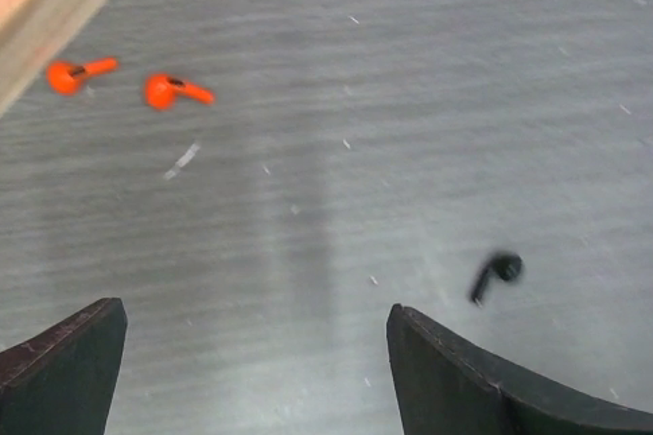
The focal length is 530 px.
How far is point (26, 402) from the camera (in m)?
0.089
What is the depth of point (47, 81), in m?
0.255
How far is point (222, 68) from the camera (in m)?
0.261
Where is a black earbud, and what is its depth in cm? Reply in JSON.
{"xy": [505, 265], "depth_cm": 26.7}
